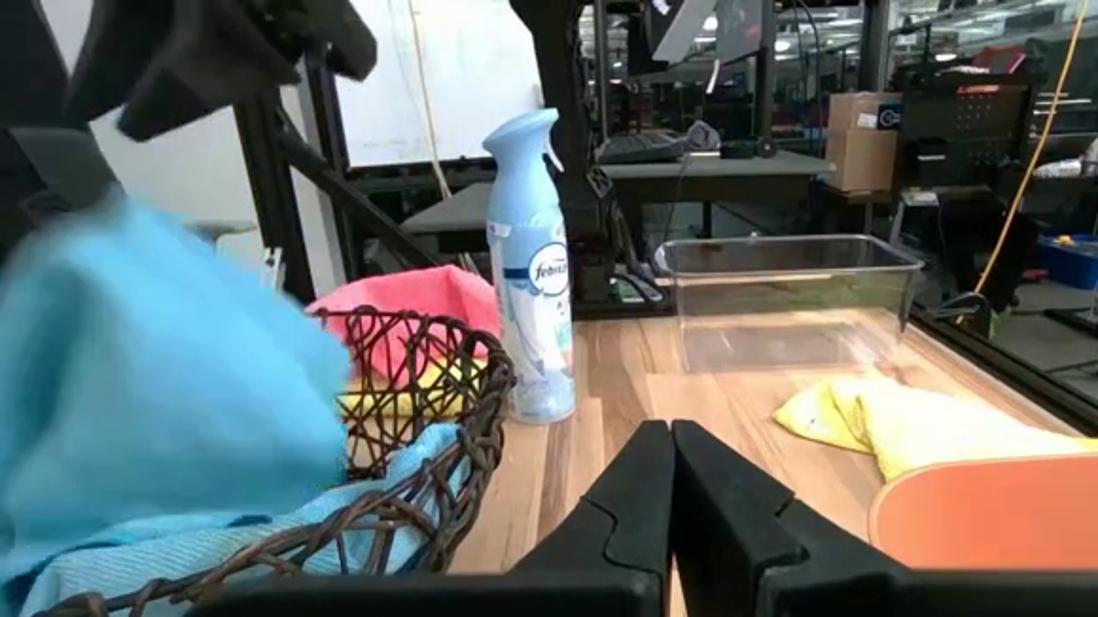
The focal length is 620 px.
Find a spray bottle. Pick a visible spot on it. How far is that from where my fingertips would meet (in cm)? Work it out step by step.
Where the fingertips would meet: pixel (676, 448), depth ≈ 10.9 cm
Spray bottle: pixel (527, 265), depth ≈ 46.6 cm
Forward = object depth − fingertip depth = 46.6 − 10.9 = 35.7 cm
Right of the fingertips ≈ -7.7 cm
Down from the fingertips ≈ -7.7 cm
Distance = √(forward² + right² + down²) = √(35.7² + (-7.7)² + (-7.7)²) = 37.3 cm
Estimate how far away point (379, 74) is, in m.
2.79
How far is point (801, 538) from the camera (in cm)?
6.5
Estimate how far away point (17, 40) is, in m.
1.89
